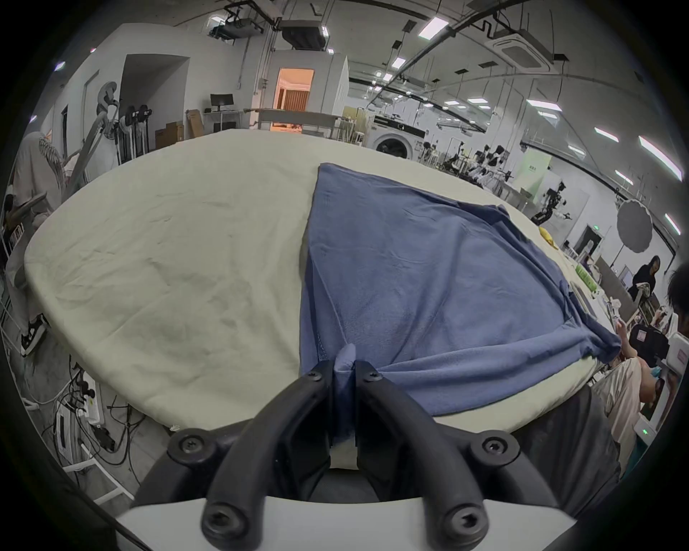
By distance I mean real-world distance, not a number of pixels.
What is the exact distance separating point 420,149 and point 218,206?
232.1 cm

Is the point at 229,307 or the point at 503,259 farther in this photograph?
the point at 503,259

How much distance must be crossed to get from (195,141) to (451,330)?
0.91 metres

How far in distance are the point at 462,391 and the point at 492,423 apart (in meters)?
0.04

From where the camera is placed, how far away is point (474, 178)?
424.5cm

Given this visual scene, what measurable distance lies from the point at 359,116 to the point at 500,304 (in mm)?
8258

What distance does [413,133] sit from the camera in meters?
1.73

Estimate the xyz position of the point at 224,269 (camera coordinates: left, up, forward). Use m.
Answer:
(0.093, 0.005, 0.141)

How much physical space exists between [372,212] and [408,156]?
2185 mm

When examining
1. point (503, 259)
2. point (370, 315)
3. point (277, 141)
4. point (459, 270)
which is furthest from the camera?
point (277, 141)

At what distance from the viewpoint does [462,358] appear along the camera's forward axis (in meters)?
0.12

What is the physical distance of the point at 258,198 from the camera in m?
0.23

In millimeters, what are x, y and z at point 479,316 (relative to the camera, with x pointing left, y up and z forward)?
(-130, -39, 168)

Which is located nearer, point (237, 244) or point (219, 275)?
point (219, 275)

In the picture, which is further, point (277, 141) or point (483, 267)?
point (277, 141)

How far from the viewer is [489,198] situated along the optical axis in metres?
0.78

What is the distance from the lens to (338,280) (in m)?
0.16

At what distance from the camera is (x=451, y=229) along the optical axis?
0.959ft

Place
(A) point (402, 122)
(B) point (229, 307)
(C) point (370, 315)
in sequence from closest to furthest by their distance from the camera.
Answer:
(B) point (229, 307)
(C) point (370, 315)
(A) point (402, 122)

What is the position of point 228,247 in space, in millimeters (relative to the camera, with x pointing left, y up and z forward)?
(102, 25, 157)

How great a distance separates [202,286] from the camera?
0.409ft

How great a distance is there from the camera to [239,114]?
13.923 feet

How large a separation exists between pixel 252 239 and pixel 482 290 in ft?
0.81
